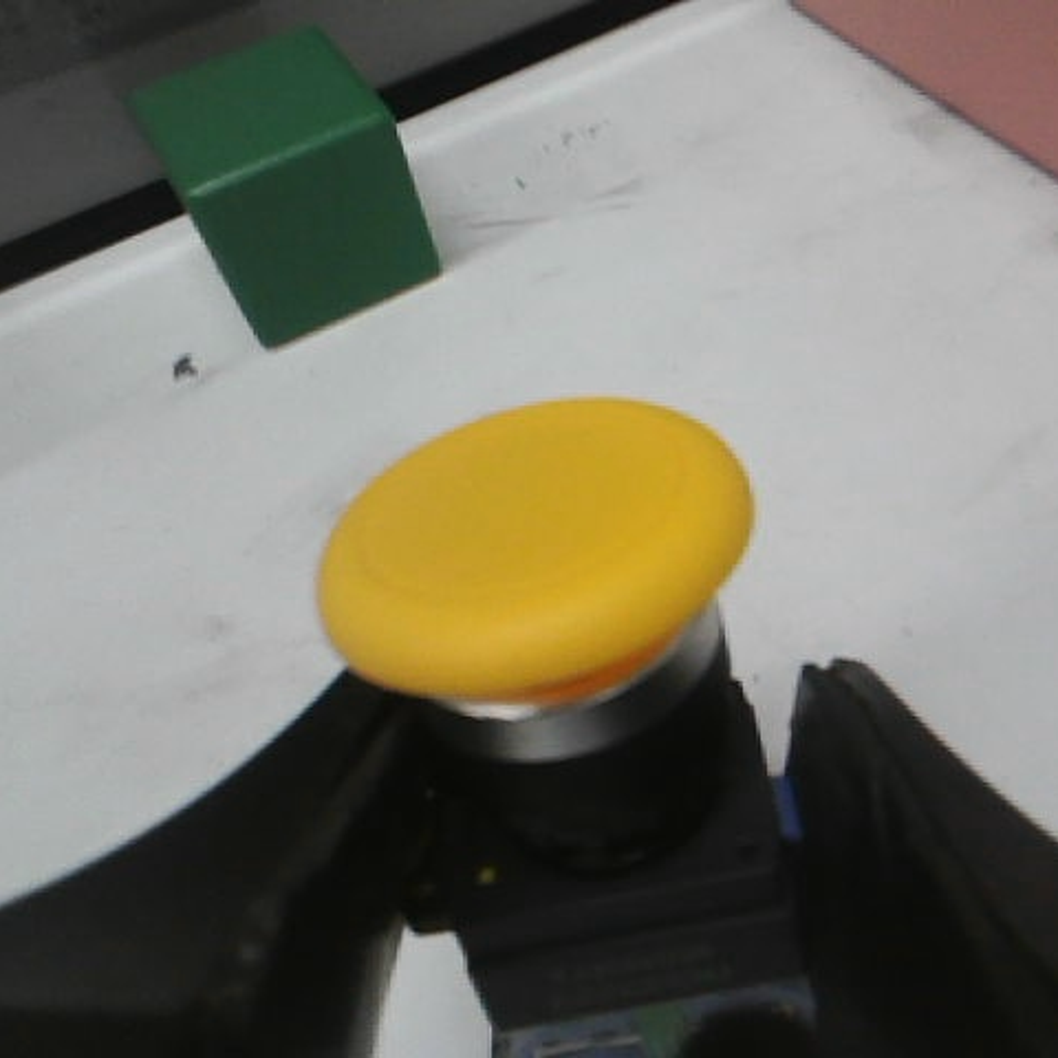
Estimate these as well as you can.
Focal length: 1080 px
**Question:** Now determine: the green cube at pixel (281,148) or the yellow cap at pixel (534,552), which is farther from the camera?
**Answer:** the green cube

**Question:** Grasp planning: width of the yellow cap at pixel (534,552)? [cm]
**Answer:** 3.9 centimeters

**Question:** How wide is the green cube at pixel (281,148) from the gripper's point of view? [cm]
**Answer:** 4.7 centimeters

